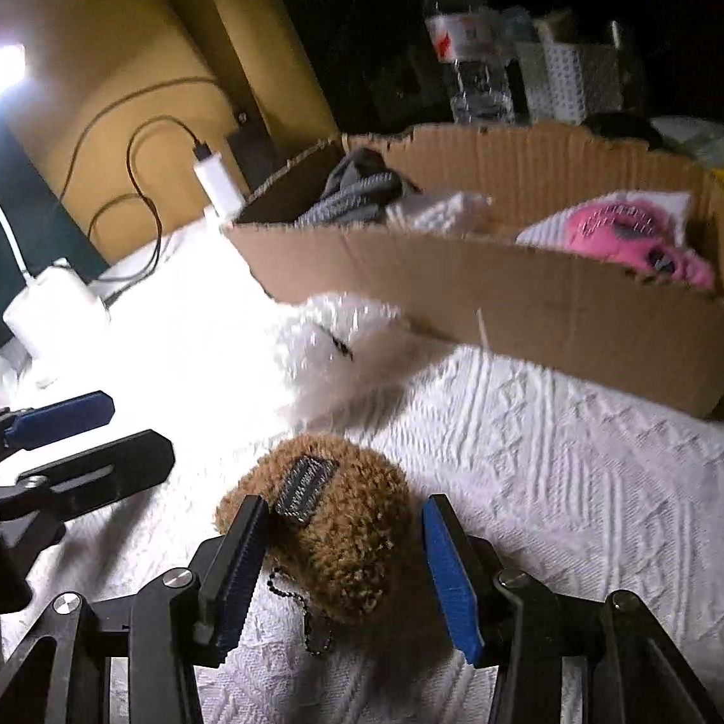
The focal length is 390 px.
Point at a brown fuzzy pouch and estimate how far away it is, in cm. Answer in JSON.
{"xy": [337, 500], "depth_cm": 11.8}
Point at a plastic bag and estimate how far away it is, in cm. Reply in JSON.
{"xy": [451, 212], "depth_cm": 17.5}
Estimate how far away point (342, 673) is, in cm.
11.0
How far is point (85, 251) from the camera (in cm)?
37.1
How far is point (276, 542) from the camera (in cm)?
11.8
